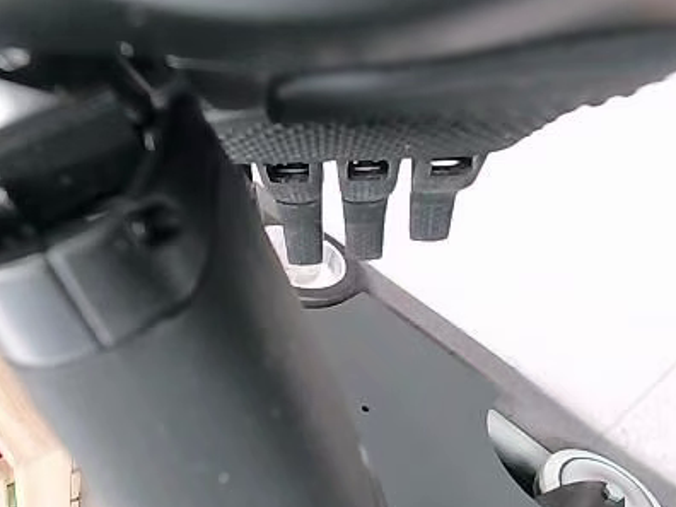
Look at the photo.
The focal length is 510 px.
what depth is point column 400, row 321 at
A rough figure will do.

Depth: 28 inches.

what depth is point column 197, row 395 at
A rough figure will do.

Depth: 2 inches.

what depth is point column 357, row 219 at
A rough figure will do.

Depth: 7 inches.

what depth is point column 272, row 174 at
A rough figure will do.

Depth: 5 inches.

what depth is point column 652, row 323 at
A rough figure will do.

Depth: 22 inches.

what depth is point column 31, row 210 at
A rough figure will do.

Depth: 2 inches.

